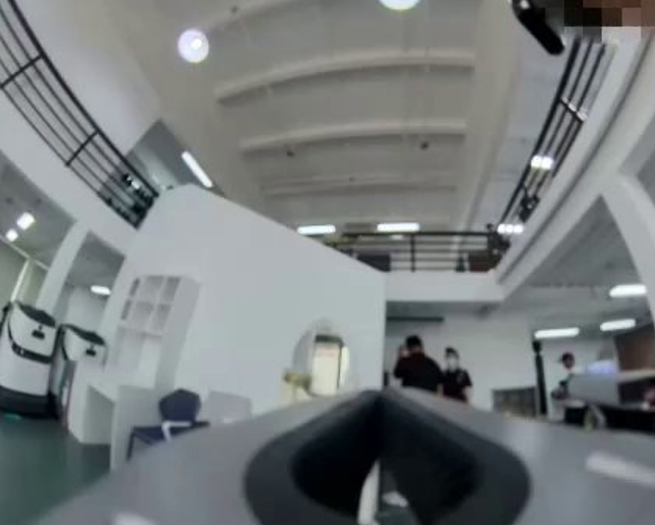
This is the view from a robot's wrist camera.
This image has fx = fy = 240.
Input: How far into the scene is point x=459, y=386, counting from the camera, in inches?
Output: 96.4
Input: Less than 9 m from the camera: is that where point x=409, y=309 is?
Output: Yes.
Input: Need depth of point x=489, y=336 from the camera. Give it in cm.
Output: 365.7
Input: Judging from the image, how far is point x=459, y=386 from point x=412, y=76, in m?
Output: 5.259
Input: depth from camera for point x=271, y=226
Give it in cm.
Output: 263.7
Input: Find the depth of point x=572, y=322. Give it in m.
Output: 3.397
